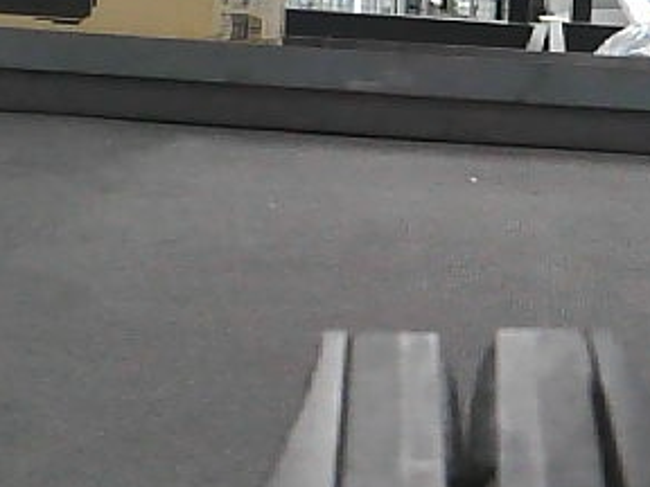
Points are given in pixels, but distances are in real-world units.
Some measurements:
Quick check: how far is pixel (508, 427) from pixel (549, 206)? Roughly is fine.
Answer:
707 millimetres
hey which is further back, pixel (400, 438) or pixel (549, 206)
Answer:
pixel (549, 206)
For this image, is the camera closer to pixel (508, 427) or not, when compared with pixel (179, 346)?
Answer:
yes
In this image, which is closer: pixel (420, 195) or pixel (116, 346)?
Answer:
pixel (116, 346)
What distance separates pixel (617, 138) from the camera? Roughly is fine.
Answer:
920 millimetres
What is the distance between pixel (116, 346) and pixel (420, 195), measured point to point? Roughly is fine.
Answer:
298 millimetres
